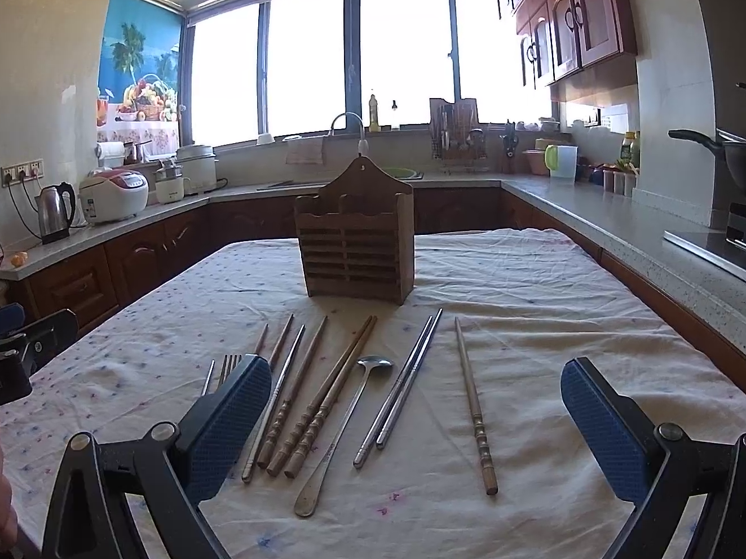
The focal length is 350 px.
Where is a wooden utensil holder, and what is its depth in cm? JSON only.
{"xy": [355, 230], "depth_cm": 42.9}
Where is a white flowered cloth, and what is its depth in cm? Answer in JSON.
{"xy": [411, 527], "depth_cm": 15.0}
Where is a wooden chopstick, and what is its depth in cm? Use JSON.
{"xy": [295, 433], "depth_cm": 21.9}
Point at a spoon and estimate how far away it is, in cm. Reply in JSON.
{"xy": [305, 505], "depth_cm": 16.3}
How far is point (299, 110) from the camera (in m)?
2.111
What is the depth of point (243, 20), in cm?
188.6
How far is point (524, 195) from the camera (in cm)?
108.5
